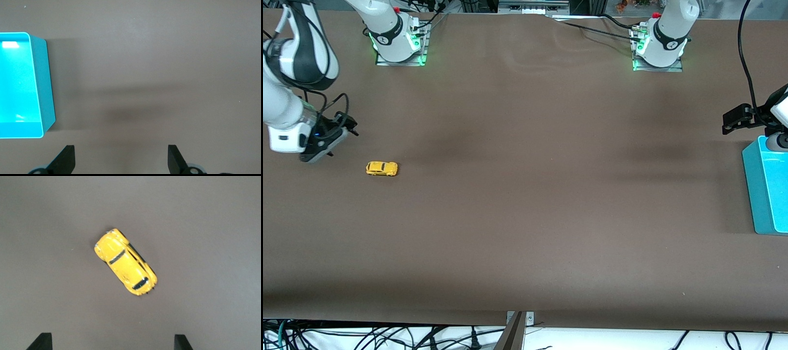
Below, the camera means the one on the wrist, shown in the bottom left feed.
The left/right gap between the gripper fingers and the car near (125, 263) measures 8 mm to the right.
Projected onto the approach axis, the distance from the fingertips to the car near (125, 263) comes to 124 mm.
